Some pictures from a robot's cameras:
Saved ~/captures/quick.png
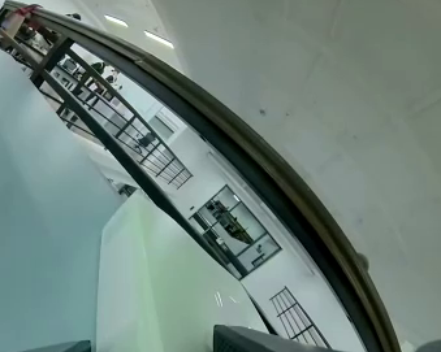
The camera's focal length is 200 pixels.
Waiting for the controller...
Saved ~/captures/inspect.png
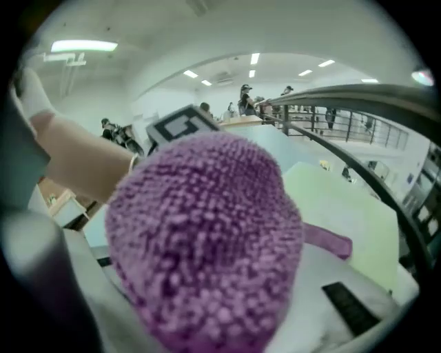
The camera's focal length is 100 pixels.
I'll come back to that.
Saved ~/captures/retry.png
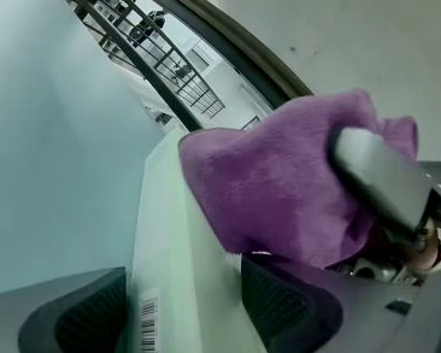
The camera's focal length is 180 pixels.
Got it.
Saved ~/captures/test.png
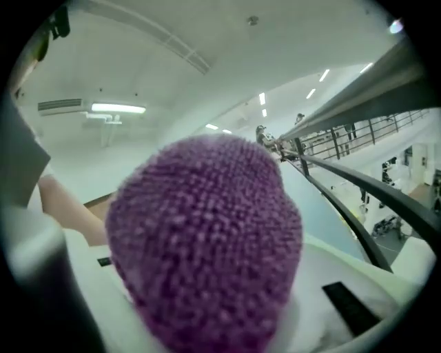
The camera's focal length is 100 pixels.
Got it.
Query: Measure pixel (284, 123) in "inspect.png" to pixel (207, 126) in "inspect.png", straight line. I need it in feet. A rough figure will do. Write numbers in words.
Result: three feet
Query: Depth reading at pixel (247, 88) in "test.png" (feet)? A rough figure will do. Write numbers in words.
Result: seven feet
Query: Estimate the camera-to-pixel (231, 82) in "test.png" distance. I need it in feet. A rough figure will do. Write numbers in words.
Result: seven feet
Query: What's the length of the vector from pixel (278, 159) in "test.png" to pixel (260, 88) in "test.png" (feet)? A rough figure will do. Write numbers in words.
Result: seven feet
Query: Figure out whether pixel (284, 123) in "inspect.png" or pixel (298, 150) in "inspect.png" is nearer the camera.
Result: pixel (298, 150) in "inspect.png"
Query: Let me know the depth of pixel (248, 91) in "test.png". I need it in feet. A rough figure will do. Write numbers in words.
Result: seven feet
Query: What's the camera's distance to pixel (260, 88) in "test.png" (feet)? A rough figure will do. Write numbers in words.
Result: seven feet
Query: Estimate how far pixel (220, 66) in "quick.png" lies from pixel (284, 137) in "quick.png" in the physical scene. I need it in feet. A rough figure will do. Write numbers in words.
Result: six feet
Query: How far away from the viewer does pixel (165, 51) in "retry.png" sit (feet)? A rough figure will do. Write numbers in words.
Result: ten feet
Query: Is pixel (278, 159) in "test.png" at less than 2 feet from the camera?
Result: no
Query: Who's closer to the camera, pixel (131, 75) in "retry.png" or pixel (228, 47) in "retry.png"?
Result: pixel (228, 47) in "retry.png"
